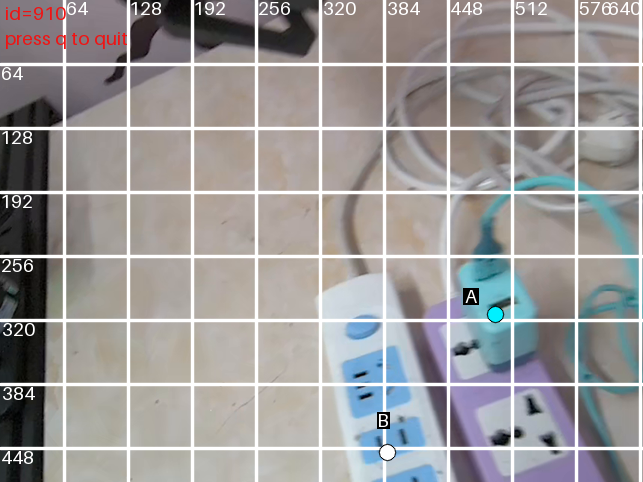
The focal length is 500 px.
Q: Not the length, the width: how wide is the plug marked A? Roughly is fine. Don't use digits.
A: Thirty millimetres
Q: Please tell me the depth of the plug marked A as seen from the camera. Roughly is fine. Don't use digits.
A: Two hundred thirty-four millimetres
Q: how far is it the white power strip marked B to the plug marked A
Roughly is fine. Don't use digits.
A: Eighty-seven millimetres
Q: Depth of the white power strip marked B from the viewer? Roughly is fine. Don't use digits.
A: Two hundred fifty-nine millimetres
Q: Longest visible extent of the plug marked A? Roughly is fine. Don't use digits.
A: Fifty-three millimetres
